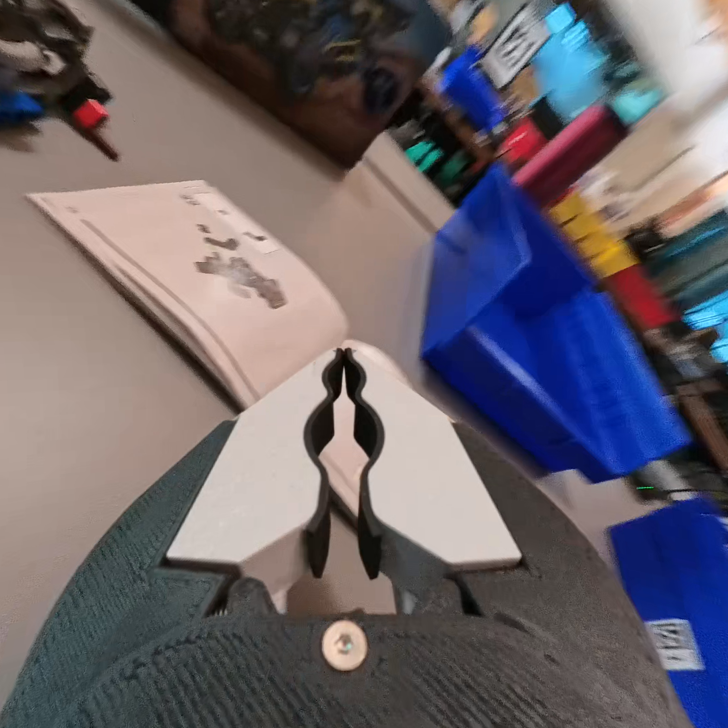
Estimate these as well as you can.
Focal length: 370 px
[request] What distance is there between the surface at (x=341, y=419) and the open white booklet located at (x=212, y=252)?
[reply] ~0.111 meters
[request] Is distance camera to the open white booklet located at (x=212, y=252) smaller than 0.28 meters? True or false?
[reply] True
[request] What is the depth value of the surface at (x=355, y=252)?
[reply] About 0.328 meters from the camera.
